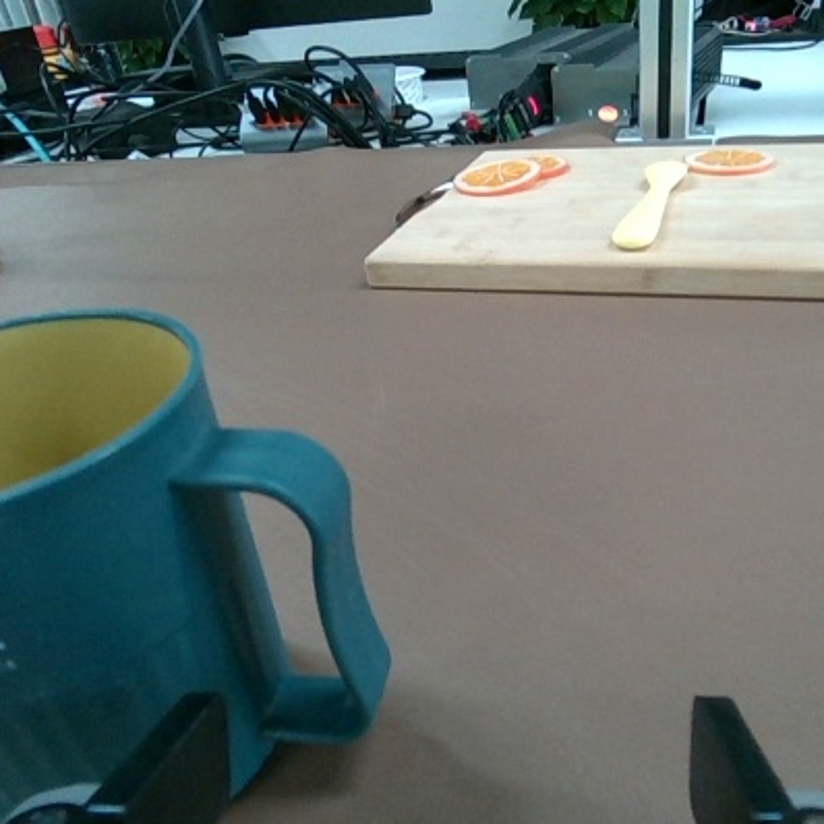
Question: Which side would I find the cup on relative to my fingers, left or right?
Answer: Left

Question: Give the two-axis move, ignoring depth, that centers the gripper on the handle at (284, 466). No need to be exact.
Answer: Left: 31 millimetres and up: 58 millimetres

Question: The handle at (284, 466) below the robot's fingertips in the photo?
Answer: No

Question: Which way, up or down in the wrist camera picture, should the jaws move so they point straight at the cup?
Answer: Up

